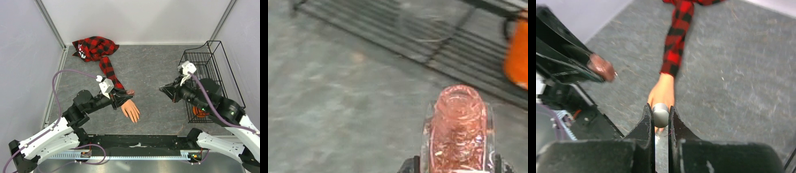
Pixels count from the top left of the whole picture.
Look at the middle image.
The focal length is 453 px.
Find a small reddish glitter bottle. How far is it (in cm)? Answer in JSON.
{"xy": [459, 166], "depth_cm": 12.1}
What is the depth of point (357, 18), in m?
0.67
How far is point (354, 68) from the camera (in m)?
0.60
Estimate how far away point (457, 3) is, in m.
0.73
